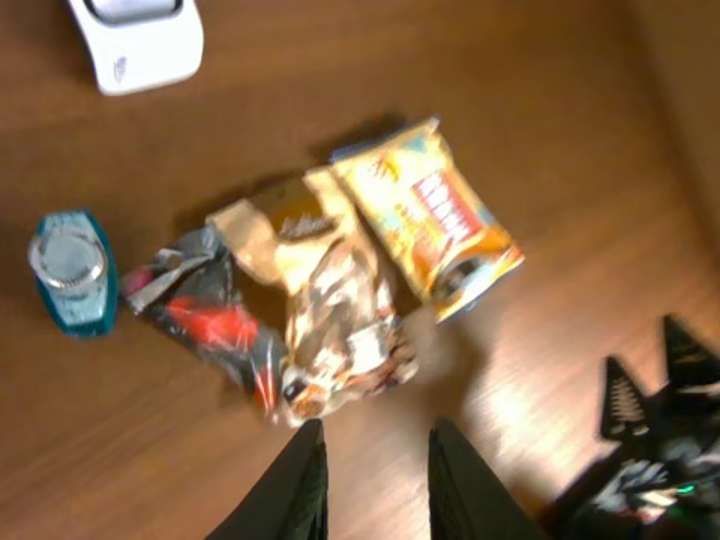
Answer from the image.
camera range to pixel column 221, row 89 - 47.0 centimetres.
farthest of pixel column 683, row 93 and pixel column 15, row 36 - Pixel column 683, row 93.
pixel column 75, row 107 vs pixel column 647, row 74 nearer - Pixel column 75, row 107.
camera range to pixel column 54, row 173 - 40.0 centimetres.
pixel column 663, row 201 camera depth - 77.4 centimetres.
